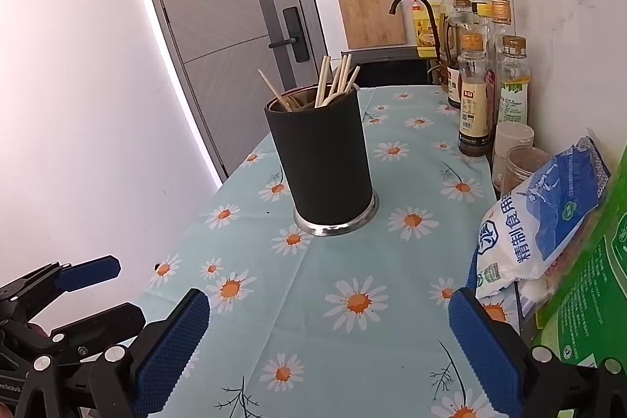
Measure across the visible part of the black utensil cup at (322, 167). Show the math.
True size ≈ 19.3 cm
Edges: (308, 88), (335, 234)
Apparent size = √((335 - 308)² + (234 - 88)²) = 148 px
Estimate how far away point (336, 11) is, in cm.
109.3
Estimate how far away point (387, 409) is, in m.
0.201
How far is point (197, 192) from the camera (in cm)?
183.8
